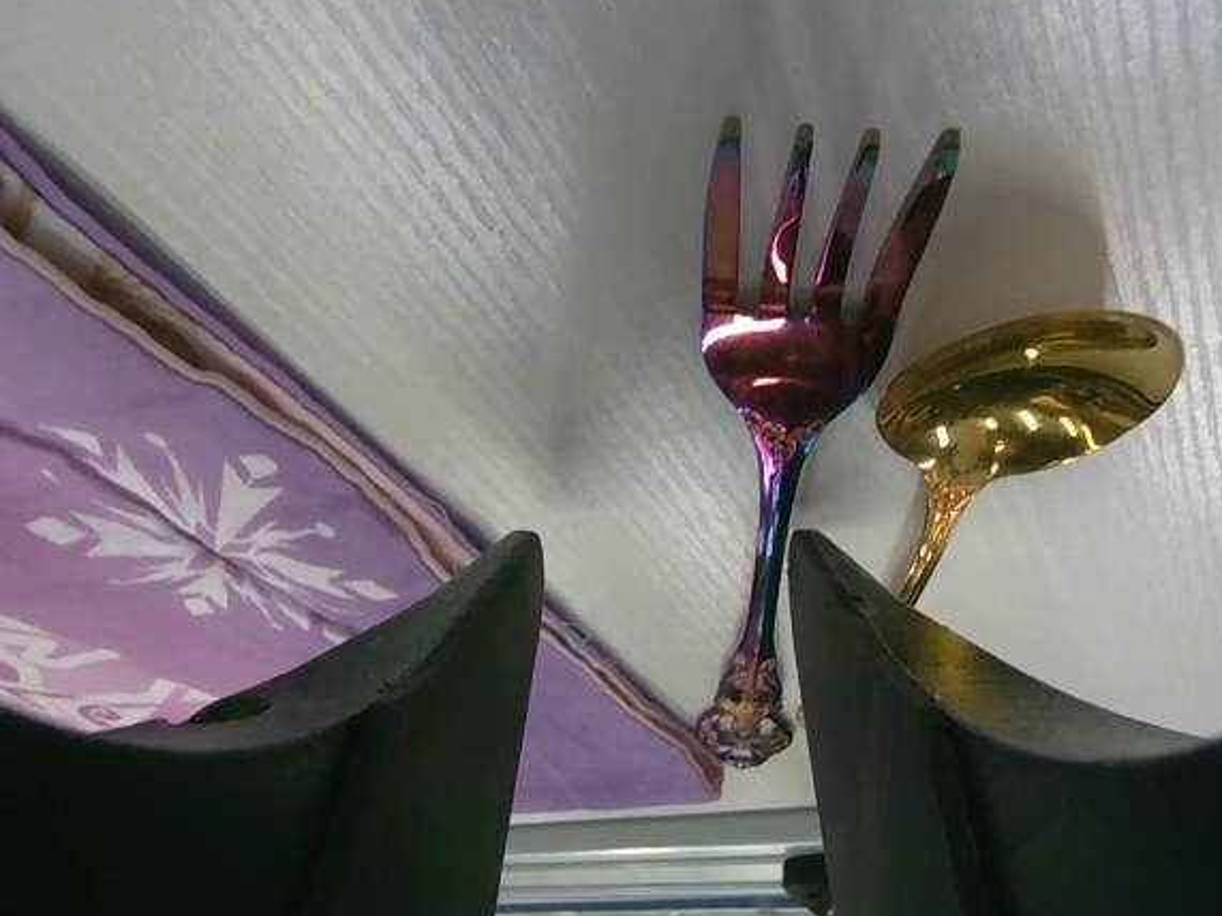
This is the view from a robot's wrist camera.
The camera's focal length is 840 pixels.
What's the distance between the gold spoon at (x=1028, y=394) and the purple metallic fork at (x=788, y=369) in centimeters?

3.1 centimeters

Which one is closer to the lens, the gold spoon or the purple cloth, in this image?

the gold spoon

